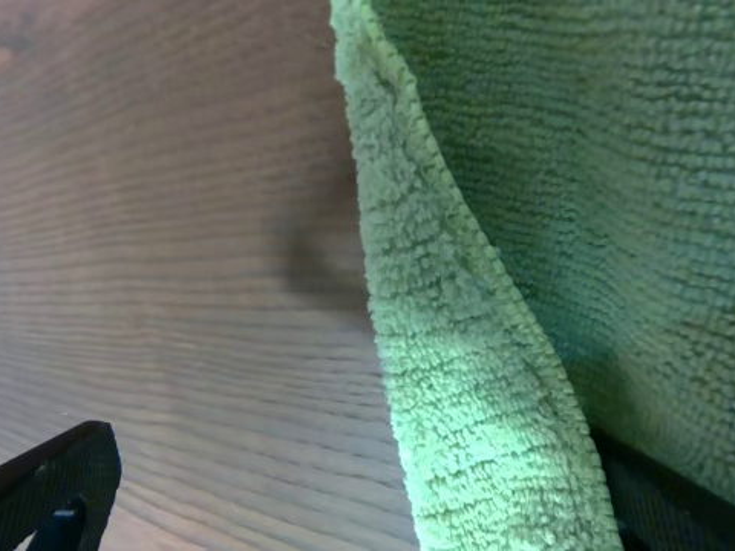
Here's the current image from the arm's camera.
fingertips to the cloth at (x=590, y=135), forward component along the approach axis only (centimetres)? It's 1.2 cm.
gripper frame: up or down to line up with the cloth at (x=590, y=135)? Move the gripper up.
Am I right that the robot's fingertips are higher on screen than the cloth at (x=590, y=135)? No.
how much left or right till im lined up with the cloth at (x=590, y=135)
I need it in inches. Something like 1.6 in right.
